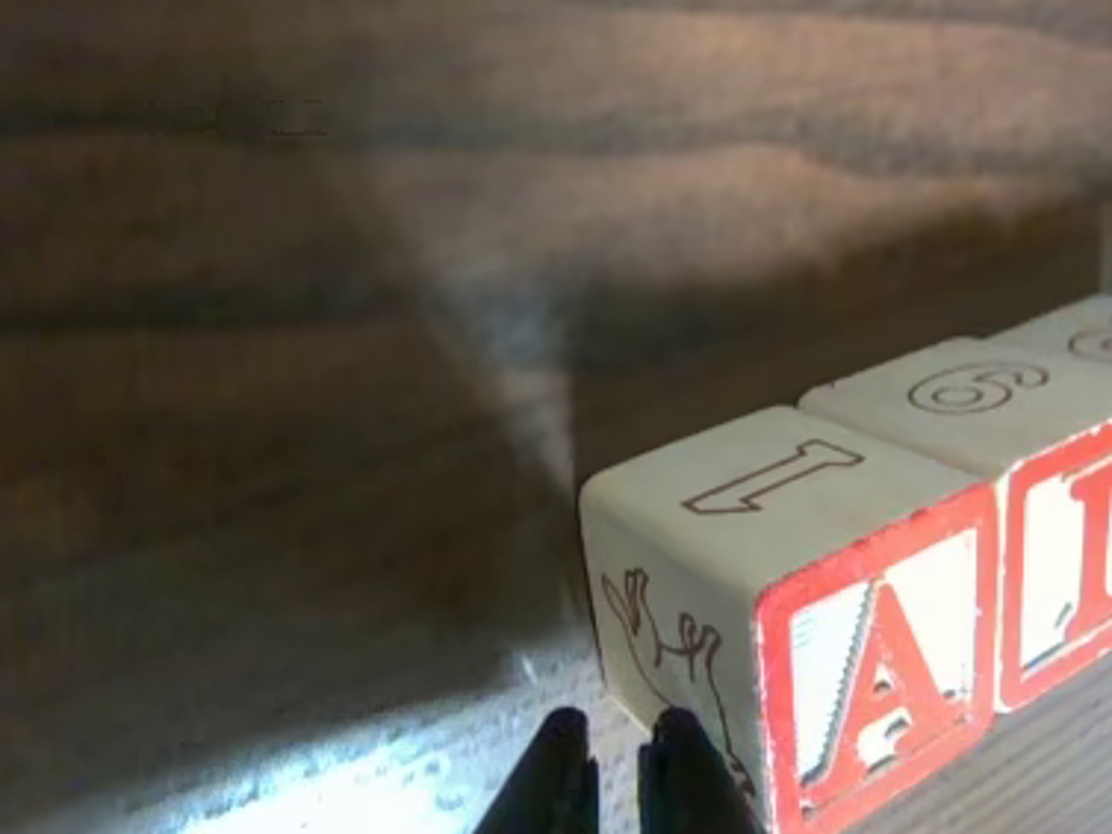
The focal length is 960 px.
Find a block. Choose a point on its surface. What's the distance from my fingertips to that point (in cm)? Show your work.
Where the fingertips would meet: pixel (601, 765), depth ≈ 9.5 cm
Block: pixel (791, 543), depth ≈ 8.2 cm
Ahead = object depth − fingertip depth = 8.2 − 9.5 = -1.3 cm
Right of the fingertips ≈ 1.6 cm
Down from the fingertips ≈ -2.4 cm
Total distance = √(ahead² + right² + down²) = √((-1.3)² + 1.6² + (-2.4)²) = 3.2 cm
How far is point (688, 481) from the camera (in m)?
0.095
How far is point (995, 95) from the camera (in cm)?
11.7
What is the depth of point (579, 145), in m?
0.090
